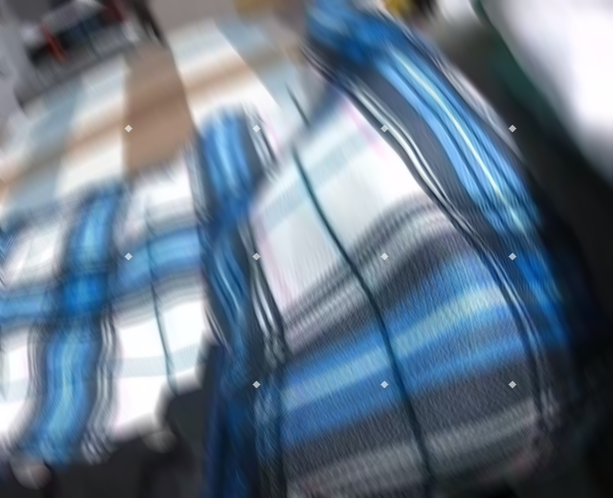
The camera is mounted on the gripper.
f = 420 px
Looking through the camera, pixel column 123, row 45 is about ninety-seven centimetres away.
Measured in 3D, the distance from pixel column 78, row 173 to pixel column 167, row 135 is eight centimetres.
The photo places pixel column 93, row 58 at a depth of ninety-five centimetres.
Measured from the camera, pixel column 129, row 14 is one hundred centimetres away.
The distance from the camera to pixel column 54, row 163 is thirty-one centimetres.
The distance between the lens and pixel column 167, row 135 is twenty-nine centimetres.
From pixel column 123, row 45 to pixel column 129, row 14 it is fourteen centimetres.
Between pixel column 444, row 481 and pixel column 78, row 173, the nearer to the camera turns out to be pixel column 444, row 481.
